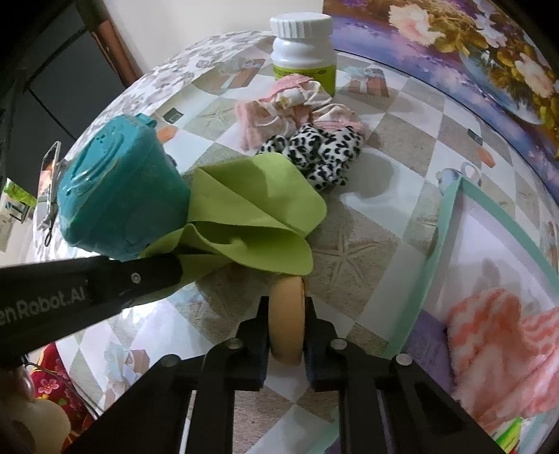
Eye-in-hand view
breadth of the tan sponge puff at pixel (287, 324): 1.5cm
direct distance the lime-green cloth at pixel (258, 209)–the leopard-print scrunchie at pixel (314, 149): 5.5cm
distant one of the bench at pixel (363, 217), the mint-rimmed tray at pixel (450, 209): the bench
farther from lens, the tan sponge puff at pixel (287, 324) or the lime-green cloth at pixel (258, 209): the lime-green cloth
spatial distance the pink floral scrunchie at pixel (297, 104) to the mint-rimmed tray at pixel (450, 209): 13.2cm
